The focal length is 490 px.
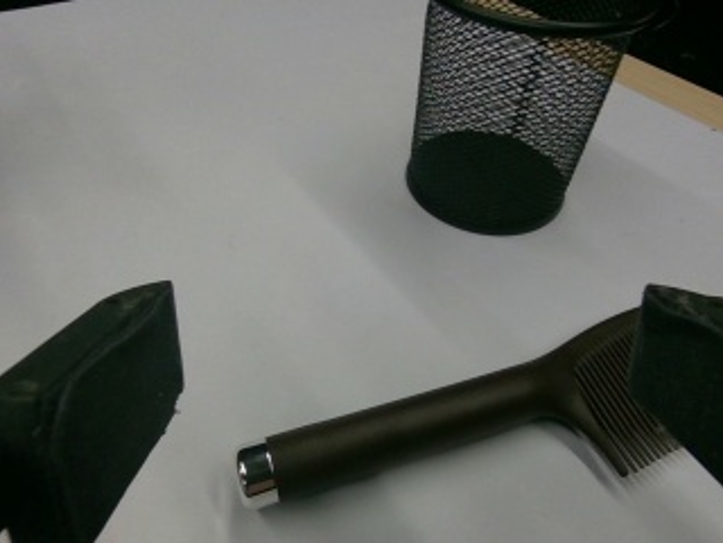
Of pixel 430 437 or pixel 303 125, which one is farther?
pixel 303 125

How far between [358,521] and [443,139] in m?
0.153

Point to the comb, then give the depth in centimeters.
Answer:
(473,419), 15.5 centimeters

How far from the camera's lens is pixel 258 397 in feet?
0.571

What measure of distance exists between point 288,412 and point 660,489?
0.407ft

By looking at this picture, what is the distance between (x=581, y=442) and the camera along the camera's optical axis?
0.544 ft

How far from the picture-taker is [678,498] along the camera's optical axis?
0.154 metres

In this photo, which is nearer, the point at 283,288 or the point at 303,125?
the point at 283,288

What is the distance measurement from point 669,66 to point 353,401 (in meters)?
2.034

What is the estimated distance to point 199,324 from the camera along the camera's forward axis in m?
0.195

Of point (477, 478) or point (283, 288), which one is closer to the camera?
point (477, 478)

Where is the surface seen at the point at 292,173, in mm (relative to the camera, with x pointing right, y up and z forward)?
(-37, 53, 263)

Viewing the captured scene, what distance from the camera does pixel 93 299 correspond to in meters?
0.202

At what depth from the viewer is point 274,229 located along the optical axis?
0.764ft

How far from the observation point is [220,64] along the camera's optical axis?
1.139 ft

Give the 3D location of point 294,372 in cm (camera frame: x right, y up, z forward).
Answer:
(-2.5, -3.7, 18.2)

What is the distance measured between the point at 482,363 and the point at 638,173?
165mm

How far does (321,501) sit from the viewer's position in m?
0.151
